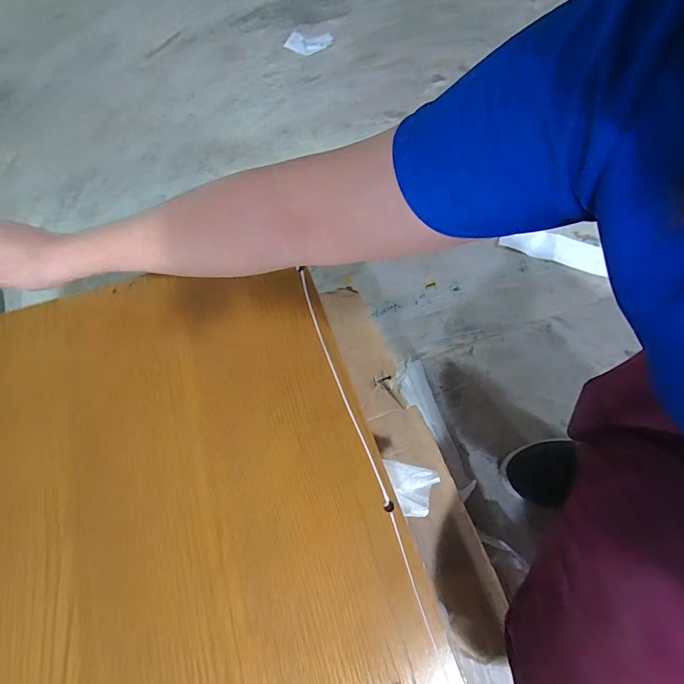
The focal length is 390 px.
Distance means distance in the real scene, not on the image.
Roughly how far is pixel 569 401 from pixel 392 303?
331 millimetres

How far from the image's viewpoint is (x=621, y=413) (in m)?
0.38

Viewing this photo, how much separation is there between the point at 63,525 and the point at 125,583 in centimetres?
7.9

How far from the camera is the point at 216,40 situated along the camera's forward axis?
1062mm

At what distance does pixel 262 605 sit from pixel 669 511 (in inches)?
13.57

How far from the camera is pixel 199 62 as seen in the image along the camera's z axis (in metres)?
1.03

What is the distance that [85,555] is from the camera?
334 millimetres

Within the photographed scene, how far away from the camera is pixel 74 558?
333mm

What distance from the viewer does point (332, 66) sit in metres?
1.03

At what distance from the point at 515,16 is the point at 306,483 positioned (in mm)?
1491

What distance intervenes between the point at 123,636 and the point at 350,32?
4.557 feet

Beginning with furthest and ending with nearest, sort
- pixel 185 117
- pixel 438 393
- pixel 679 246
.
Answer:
pixel 185 117 > pixel 438 393 > pixel 679 246

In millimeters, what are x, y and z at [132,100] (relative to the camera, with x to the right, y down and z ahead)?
(-529, -608, 948)

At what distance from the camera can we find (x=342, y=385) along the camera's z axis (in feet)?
1.31

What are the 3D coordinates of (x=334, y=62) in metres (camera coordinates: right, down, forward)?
(-0.021, -0.761, 1.036)

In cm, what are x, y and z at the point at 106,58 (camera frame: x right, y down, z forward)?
(-66.2, -79.6, 105.2)

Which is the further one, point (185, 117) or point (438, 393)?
point (185, 117)

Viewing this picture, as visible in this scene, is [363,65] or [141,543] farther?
[363,65]

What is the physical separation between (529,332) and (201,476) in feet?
1.93

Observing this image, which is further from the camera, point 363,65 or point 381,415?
point 363,65

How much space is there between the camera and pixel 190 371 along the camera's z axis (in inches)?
16.11

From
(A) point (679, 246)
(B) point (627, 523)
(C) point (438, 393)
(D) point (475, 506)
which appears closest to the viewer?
(A) point (679, 246)

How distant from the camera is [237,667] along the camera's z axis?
30.4cm
